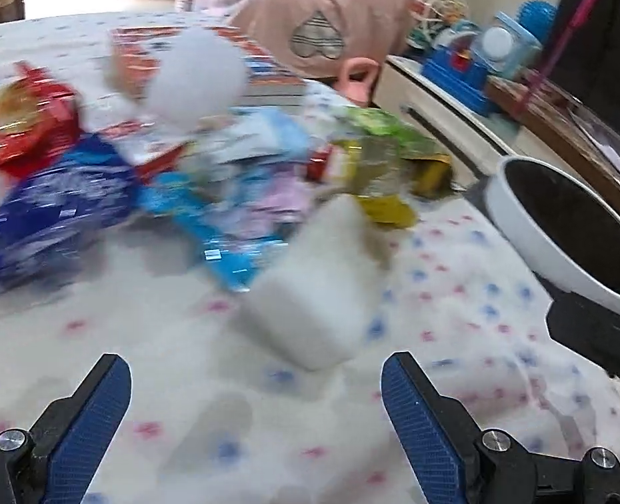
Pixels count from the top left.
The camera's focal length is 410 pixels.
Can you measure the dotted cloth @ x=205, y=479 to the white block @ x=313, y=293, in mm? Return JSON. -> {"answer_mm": 83}
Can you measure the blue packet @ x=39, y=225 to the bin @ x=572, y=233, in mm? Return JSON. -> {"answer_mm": 488}
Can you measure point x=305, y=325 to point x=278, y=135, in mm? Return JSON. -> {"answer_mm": 93}
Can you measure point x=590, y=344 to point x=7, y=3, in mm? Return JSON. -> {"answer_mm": 2324}
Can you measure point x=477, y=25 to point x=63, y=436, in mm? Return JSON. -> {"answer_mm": 1735}
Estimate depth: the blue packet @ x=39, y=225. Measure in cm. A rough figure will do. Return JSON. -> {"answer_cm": 15}
